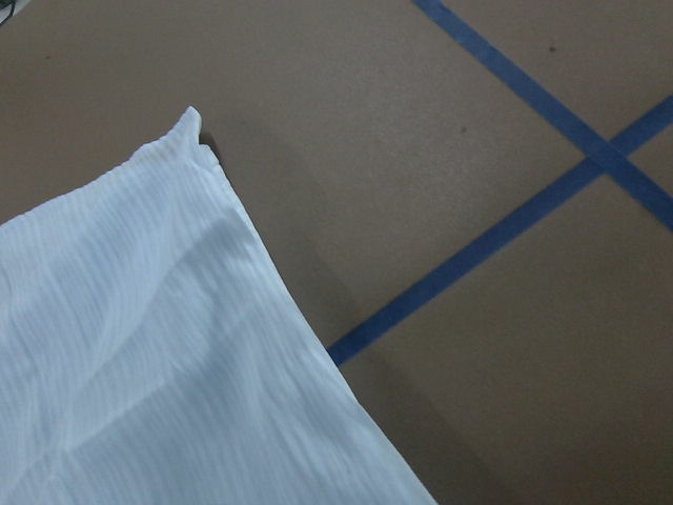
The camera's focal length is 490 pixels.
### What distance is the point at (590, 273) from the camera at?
Depth: 192 mm.

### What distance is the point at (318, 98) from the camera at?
Depth: 266 mm.

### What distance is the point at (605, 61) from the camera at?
Depth: 217 mm.

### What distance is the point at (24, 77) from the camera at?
Depth: 370 mm.

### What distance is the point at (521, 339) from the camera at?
Depth: 192 mm.

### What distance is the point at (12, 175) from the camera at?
Depth: 335 mm.

